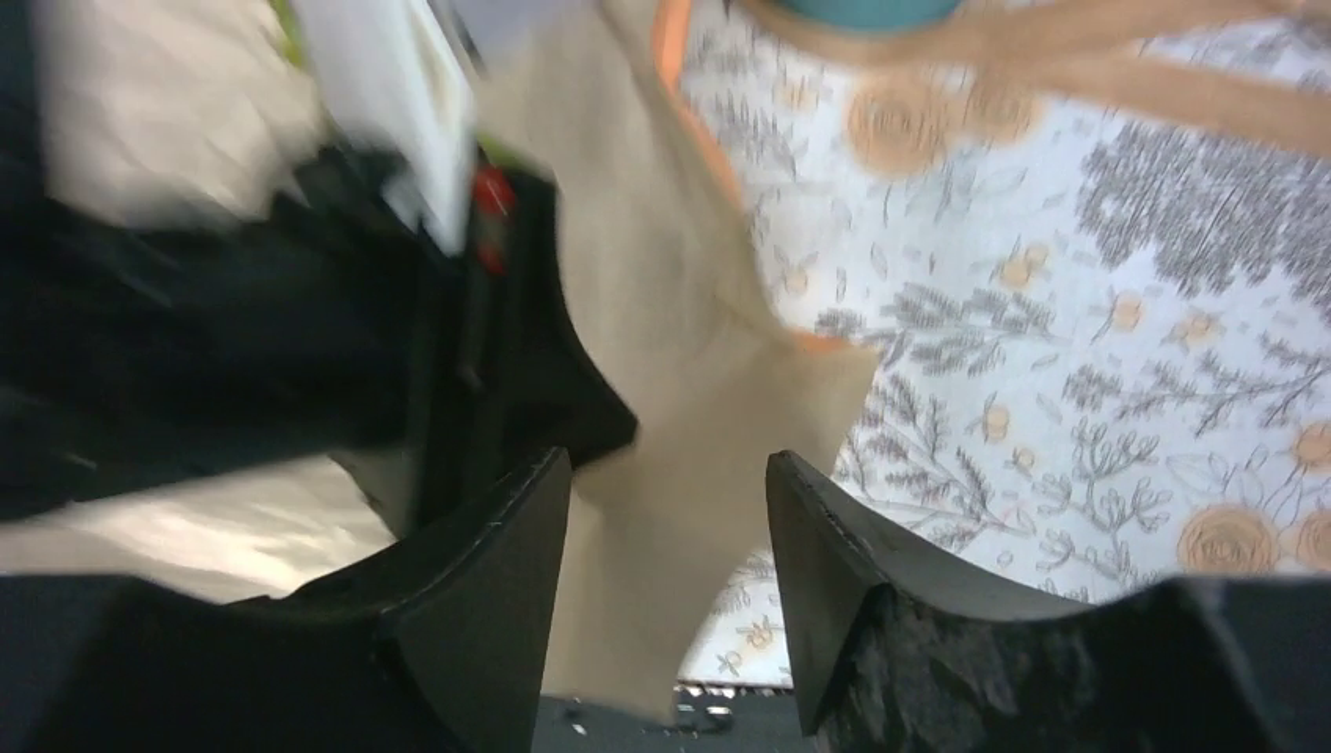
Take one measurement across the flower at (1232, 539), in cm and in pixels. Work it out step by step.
Physical size ~ 3.8 cm
Edge pixels: (1179, 539), (1276, 539)
Size in the image = 1276 - 1179 = 97 px
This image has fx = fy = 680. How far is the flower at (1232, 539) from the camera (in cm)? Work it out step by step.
Depth = focal length * physical size / size in the image = 680 * 3.8 / 97 = 26.6 cm
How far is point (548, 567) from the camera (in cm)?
12.3
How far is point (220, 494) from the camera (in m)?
0.232
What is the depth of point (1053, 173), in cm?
27.3
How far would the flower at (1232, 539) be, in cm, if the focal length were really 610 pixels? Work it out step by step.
Depth = focal length * physical size / size in the image = 610 * 3.8 / 97 = 23.9 cm
